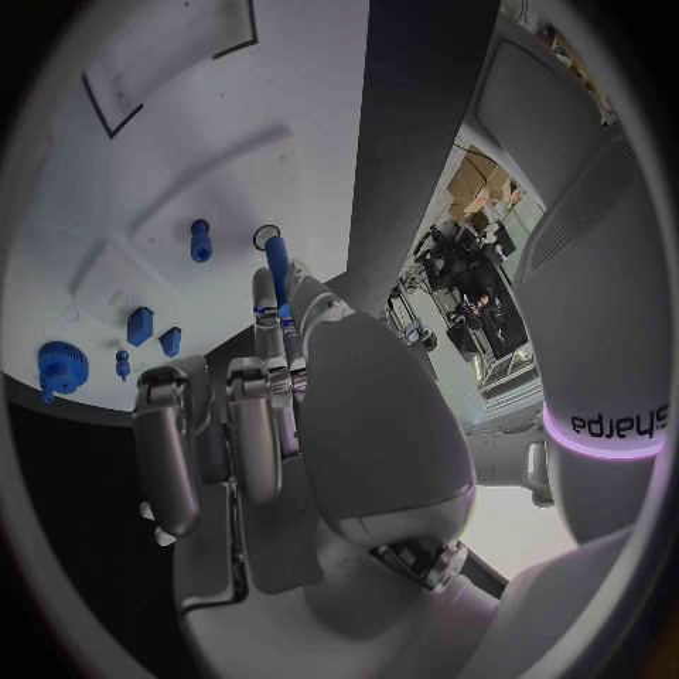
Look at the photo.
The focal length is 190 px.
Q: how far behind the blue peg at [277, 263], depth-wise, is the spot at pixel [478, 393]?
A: 98.0 inches
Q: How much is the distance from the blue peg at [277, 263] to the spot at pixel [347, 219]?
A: 3.4 inches
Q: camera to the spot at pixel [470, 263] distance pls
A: 81.3 inches
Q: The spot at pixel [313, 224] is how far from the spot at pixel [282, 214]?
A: 1.3 inches
